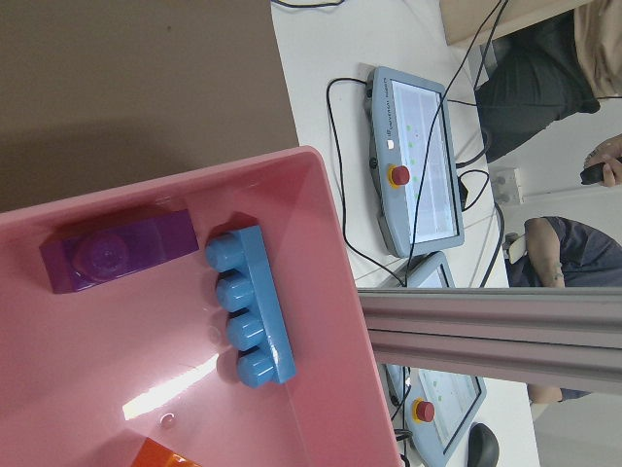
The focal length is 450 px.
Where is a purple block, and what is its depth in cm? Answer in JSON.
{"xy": [81, 262], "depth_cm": 24.1}
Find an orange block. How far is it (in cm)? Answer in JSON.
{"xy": [152, 449], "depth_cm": 29.4}
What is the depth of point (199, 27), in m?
0.374
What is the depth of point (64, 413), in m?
0.275
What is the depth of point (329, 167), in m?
0.640
